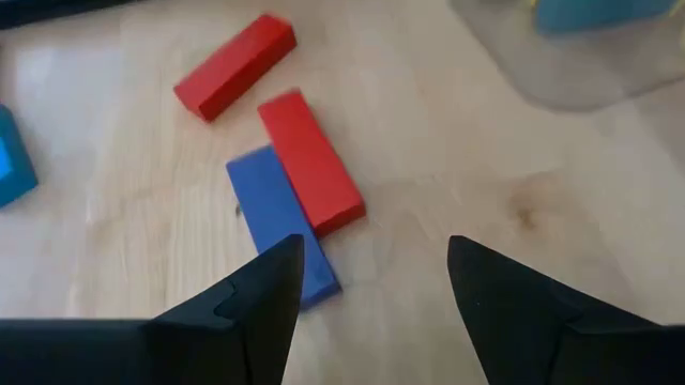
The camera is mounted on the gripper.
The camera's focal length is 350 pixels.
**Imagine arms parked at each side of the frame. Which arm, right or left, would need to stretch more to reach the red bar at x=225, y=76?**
Right

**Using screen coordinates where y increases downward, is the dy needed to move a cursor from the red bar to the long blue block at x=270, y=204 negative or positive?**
Positive

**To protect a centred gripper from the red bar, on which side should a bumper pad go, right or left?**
Left

